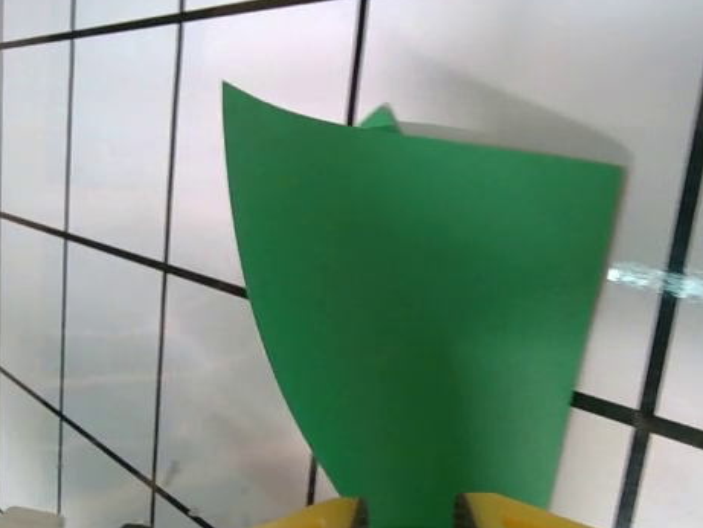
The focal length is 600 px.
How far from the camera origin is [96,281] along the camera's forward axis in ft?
1.006

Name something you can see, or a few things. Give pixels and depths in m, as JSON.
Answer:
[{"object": "paper", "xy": [430, 328], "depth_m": 0.153}]

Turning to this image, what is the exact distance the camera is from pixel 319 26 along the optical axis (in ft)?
0.639

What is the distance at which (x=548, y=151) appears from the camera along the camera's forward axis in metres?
0.142

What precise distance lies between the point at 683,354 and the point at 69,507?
1.103 feet

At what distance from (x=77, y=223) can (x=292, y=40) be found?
0.176 m

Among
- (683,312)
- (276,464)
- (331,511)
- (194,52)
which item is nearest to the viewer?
(331,511)

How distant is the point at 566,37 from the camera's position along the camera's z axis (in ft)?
0.454

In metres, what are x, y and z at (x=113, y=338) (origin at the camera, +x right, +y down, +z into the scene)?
(-0.113, 0.036, 0.296)

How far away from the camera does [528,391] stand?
0.142 meters

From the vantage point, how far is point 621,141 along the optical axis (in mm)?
130

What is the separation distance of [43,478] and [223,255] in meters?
0.229

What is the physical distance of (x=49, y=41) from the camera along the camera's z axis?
33.8cm

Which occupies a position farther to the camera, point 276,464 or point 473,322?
point 276,464

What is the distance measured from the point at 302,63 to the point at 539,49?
8.4 cm

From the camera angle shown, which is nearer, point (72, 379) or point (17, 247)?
point (72, 379)

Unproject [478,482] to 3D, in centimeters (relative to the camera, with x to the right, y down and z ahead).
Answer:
(3.1, 5.4, 14.2)

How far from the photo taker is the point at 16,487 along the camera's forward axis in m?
0.396
